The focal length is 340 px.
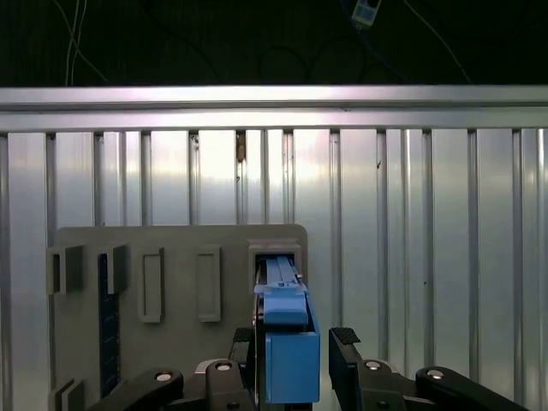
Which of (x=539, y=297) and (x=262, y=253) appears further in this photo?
(x=539, y=297)

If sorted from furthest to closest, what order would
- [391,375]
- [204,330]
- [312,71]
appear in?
1. [312,71]
2. [204,330]
3. [391,375]

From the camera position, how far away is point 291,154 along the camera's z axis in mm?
290

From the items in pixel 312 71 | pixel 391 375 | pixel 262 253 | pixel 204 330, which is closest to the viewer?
pixel 391 375

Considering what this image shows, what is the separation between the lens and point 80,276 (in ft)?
0.886

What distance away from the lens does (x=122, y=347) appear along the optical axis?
275 mm

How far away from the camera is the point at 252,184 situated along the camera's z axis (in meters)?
0.288

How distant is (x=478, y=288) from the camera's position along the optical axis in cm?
29.4

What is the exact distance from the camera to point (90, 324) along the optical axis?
27.5cm

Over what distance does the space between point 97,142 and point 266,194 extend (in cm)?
15.1

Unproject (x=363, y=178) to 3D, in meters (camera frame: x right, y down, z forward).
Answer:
(0.078, -0.026, 0.290)

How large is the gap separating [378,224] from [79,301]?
258 millimetres

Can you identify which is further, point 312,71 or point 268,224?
point 312,71

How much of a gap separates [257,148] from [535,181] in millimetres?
245

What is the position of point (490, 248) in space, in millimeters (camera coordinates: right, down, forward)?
(191, 34, 294)

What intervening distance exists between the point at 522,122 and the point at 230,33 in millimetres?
997

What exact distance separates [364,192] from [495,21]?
1.208 metres

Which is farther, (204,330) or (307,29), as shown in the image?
(307,29)

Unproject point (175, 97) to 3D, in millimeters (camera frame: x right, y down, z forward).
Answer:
(-80, -94, 283)

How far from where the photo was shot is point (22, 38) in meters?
1.095

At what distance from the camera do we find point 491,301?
294mm

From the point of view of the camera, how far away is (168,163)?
0.938 feet

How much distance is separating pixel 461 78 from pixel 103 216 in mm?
1195
